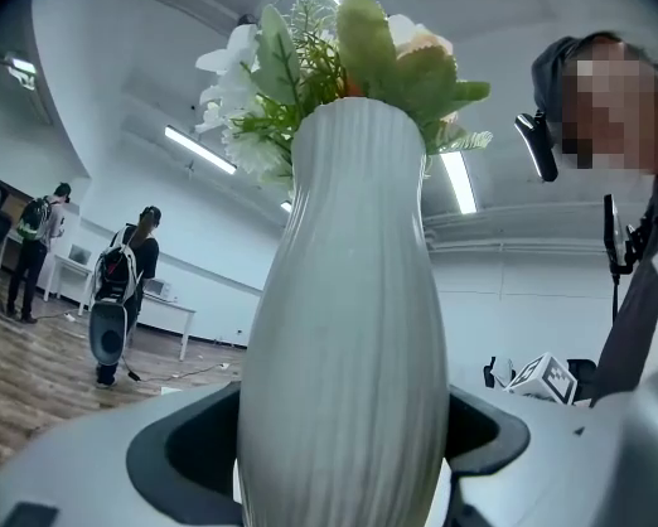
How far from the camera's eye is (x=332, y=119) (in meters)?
0.106

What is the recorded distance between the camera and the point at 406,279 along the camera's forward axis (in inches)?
3.09

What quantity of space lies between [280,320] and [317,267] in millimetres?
27

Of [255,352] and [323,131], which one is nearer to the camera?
[255,352]

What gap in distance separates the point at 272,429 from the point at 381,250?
0.087m

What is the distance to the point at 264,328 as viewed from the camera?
78mm

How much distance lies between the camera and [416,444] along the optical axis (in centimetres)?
5.1

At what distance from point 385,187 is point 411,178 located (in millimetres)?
23

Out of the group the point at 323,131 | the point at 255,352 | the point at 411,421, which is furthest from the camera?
the point at 323,131

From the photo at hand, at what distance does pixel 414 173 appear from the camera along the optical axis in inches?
4.05

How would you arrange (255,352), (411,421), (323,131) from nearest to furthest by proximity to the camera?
(411,421) < (255,352) < (323,131)

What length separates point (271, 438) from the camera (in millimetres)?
55

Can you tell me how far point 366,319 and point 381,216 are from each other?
49 mm

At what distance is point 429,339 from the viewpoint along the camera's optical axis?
7.2 centimetres

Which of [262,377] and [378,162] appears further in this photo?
[378,162]

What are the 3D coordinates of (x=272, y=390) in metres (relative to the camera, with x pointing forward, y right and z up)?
(0.063, -0.022, -0.049)

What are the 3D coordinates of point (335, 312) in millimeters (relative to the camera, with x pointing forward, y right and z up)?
(70, 3, -18)

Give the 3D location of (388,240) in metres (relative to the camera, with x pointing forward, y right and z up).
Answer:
(0.083, 0.027, 0.011)

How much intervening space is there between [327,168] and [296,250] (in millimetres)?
50

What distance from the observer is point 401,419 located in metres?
0.055

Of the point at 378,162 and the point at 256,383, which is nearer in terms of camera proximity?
the point at 256,383

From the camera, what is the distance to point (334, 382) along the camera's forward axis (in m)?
0.060

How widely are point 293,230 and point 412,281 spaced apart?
6.3cm
